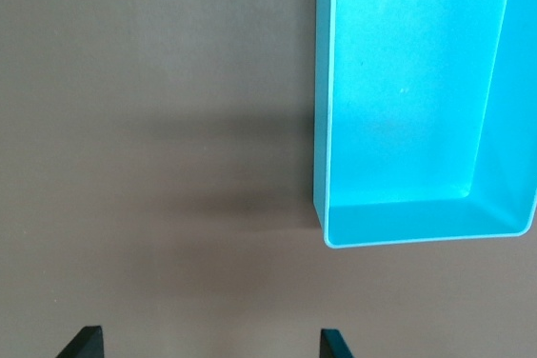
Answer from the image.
What is the Euclidean distance from the gripper fingertips to the blue box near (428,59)? [cm] Return JSON. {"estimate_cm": 44.0}
